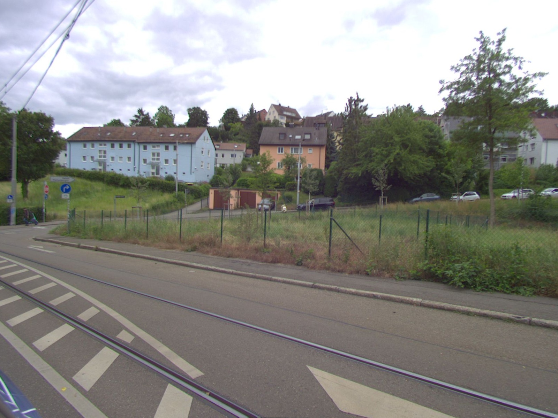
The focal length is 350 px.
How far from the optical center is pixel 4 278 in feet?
26.2

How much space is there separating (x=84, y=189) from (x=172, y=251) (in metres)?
49.1

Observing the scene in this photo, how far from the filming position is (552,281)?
6.28 m

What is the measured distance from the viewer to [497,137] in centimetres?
3014

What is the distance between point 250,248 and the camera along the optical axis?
38.0ft

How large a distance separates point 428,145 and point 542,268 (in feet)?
145

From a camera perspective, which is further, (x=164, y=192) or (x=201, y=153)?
(x=201, y=153)

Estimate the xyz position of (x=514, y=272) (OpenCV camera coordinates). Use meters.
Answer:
(4.46, 1.17, 6.63)

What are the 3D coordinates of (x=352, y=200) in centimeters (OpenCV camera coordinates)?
(973, -110, 4624)

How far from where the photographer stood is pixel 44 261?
10769mm

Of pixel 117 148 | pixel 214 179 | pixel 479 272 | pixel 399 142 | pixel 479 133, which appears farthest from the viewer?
pixel 117 148

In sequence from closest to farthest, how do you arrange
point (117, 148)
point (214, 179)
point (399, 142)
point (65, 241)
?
point (65, 241)
point (399, 142)
point (214, 179)
point (117, 148)

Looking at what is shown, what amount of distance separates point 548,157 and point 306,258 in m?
76.7

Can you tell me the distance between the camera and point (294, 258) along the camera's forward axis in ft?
32.4

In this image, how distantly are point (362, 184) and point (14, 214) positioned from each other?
38.5 meters

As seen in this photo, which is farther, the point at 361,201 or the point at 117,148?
the point at 117,148

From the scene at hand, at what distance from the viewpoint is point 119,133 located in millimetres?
75608

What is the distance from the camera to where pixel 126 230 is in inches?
664

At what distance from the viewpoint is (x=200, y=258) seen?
37.2 ft

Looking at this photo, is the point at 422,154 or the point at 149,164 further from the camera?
the point at 149,164

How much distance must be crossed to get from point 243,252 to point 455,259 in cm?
625

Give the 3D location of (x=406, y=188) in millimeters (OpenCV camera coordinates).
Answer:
(17273, -2715, 47445)

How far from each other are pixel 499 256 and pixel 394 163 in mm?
35139
